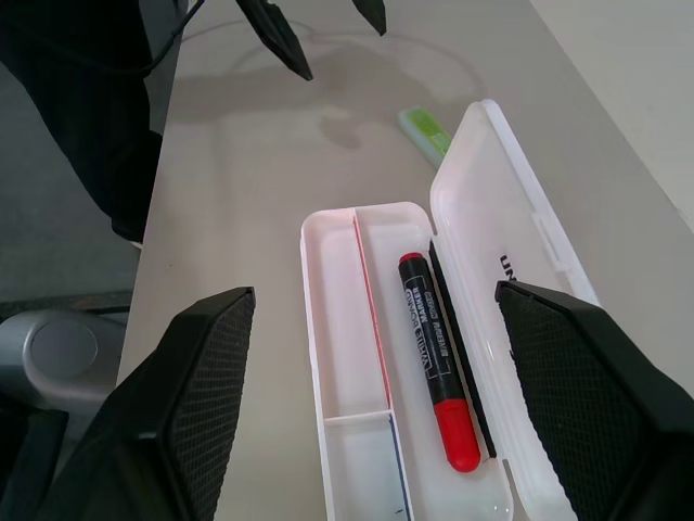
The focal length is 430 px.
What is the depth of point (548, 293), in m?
0.088
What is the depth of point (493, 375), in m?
0.225
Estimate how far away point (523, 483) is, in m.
0.203
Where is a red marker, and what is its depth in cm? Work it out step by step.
Position in the image: (451, 411)
Edges: (410, 253), (467, 471)
Span in pixels = sqrt((467 - 410)**2 + (471 - 253)**2) = 225 px
Physical span ~ 12.3 cm
Depth = focal length * physical span / span in pixels = 430 * 12.3 / 225 = 23.5 cm
